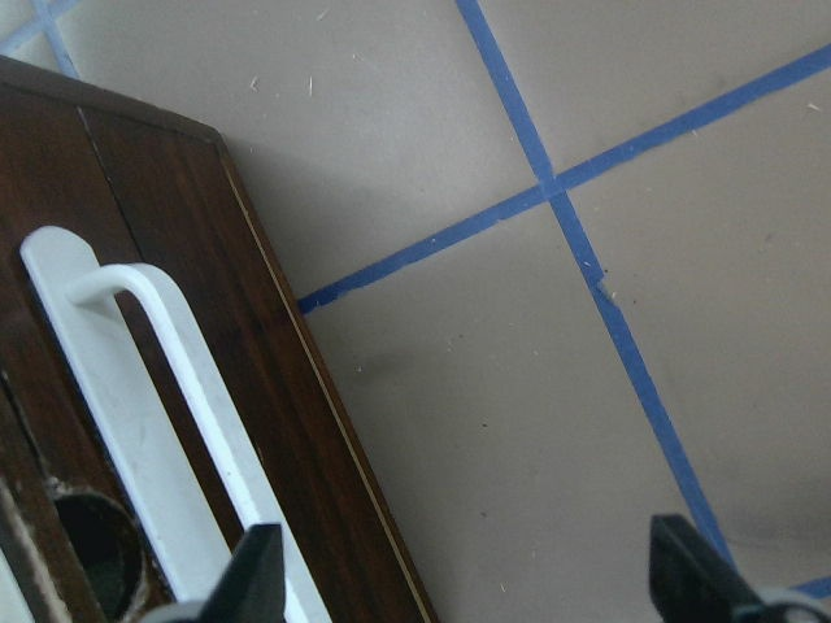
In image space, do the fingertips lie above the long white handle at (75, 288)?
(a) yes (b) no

(b)

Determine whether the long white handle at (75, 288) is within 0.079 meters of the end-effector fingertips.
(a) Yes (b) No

(b)

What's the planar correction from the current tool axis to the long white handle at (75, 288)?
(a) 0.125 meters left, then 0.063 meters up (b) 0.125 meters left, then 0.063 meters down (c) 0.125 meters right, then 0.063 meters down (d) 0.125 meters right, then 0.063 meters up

(a)

